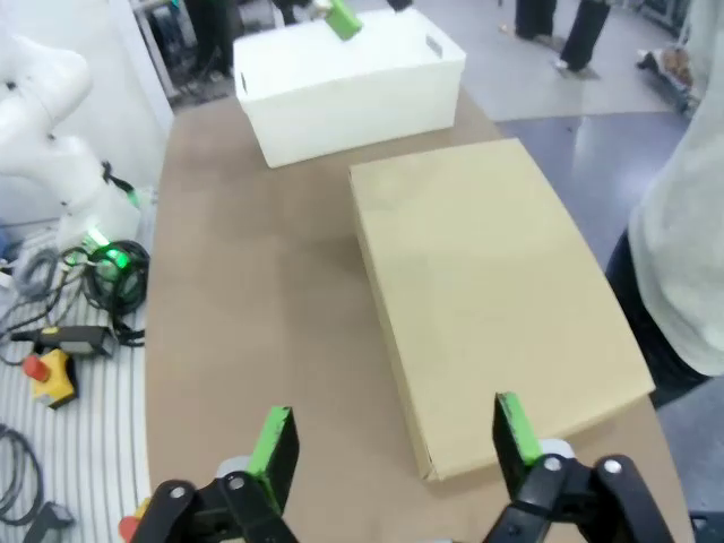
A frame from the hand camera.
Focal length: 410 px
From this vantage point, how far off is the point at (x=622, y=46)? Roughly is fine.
roughly 2.8 m

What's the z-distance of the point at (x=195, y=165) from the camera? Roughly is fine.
roughly 0.7 m

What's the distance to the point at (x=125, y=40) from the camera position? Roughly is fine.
roughly 1.3 m

